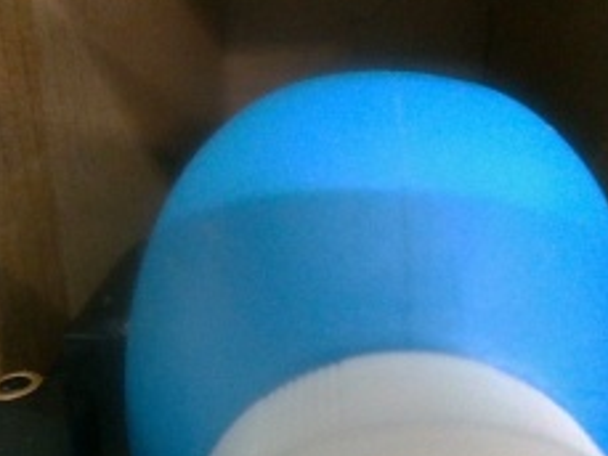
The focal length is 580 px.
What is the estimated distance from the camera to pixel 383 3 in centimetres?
20.5

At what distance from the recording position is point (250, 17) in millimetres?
209

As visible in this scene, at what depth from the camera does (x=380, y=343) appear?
61 millimetres

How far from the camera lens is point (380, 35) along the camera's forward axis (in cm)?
20.8

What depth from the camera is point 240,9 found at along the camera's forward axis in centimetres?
20.8
